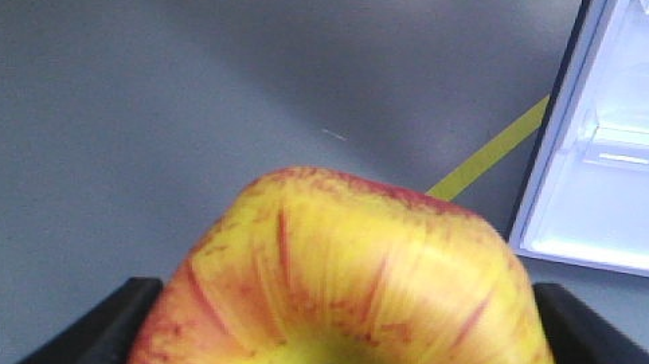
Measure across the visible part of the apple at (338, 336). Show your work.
Actual span: about 6.0 cm
Edge pixels: (137, 336), (543, 336)
Span in the image = 543 - 137 = 406 px
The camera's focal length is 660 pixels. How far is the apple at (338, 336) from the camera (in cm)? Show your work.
Distance from the camera = focal length * actual span / span in the image = 660 * 6.0 / 406 = 9.8 cm
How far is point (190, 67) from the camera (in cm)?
180.9
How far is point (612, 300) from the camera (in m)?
1.332
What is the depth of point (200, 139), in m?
1.619
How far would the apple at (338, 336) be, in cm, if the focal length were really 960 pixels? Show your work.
Distance from the camera = focal length * actual span / span in the image = 960 * 6.0 / 406 = 14.2 cm
